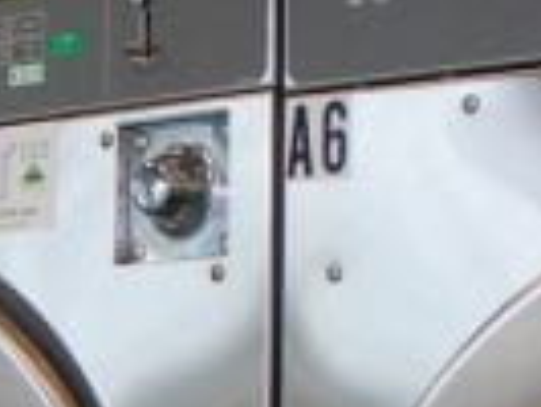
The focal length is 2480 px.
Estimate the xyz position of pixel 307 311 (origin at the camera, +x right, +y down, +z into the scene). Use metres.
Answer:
(0.02, 0.06, 1.46)

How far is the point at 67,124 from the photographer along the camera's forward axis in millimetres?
1635

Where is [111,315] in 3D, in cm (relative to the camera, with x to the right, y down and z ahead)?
(-10, 7, 158)

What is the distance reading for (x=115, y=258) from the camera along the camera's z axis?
62.2 inches

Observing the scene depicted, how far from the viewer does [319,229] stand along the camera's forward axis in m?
1.46

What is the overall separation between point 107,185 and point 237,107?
0.12 m

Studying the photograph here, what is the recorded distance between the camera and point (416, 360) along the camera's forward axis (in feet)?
4.60

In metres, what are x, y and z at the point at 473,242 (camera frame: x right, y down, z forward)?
(0.11, 0.02, 1.38)

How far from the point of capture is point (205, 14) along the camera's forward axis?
155 centimetres

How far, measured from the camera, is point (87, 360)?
5.22 feet

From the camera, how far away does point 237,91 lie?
1.52m

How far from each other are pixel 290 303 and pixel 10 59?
323mm

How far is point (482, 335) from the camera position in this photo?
1.34 meters

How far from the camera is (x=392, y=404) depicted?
140 cm
